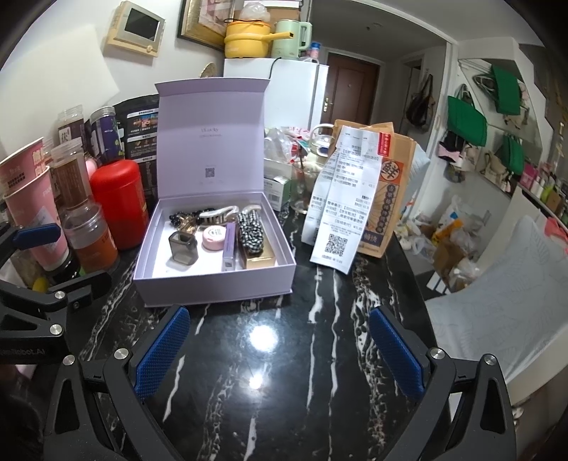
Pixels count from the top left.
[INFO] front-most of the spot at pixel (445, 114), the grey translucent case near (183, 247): grey translucent case near (183, 247)
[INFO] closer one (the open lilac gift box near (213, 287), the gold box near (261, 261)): open lilac gift box
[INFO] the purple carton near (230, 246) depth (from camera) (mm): 312
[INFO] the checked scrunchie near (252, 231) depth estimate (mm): 328
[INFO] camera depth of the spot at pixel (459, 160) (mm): 1298
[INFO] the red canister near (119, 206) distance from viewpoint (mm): 297
